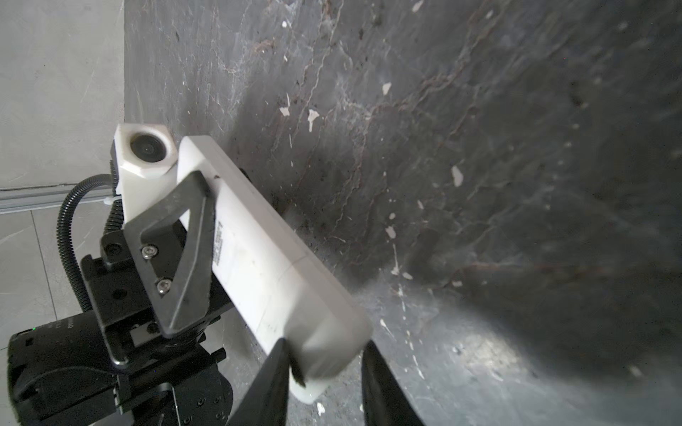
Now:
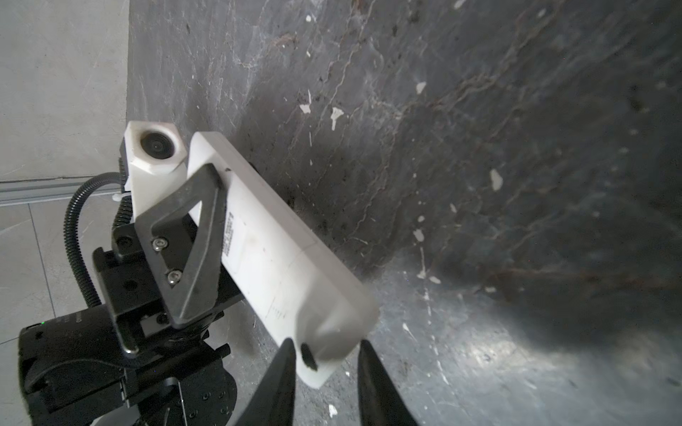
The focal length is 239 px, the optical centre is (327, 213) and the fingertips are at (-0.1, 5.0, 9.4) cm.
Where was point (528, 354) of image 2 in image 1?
[494, 347]
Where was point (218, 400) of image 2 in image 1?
[214, 406]
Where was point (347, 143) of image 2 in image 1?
[323, 144]
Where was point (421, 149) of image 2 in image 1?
[389, 149]
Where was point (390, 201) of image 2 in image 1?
[364, 200]
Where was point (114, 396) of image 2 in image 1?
[107, 402]
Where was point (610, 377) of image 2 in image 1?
[567, 366]
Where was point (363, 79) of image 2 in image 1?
[335, 82]
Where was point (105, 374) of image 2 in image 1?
[97, 381]
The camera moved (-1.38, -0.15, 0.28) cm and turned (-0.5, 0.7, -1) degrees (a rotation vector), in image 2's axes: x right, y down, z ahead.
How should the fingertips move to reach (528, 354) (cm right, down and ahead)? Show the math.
Match in image 1: (494, 347)
Lens distortion: small
Corrected for the turn = (494, 347) rotated by (0.5, -0.7, 1) degrees = (487, 346)
Disparity in x = 487 - 528 = -41 px
Pixels from centre = 487 - 327 = 160 px
Depth = (focal length * move right - pixels from centre * move ahead) / disparity = (239 * (-1.38) - 160 * 0.28) / (-41) = (-329.82 - 44.8) / (-41) = -374.62 / (-41) = 9.1 cm
Right of the camera ~ 7.8 cm
Down from the camera ~ 5.1 cm
From the fingertips = (right, down, depth) - fingertips = (7.8, 5.1, 9.1) - (-0.1, 5.0, 9.4) = (7.9, 0.1, -0.3) cm
If I closed now, would that point be between the fingertips? no
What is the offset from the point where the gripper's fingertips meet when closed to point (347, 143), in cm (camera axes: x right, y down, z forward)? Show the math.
Match in image 1: (323, 144)
Lens distortion: small
Corrected for the turn = (323, 144) rotated by (0.5, -0.7, 1) degrees = (321, 142)
Disparity in x = 321 - 347 = -26 px
Pixels from centre = 321 - 327 = -6 px
Depth = (focal length * move right - pixels from centre * move ahead) / disparity = (239 * (-1.38) - (-6) * 0.28) / (-26) = (-329.82 - (-1.68)) / (-26) = -328.14 / (-26) = 12.6 cm
Right of the camera ~ 1.1 cm
Down from the camera ~ -3.5 cm
From the fingertips = (right, down, depth) - fingertips = (1.1, -3.5, 12.6) - (-0.1, 5.0, 9.4) = (1.2, -8.5, 3.2) cm
If I closed now, would that point be between the fingertips? no
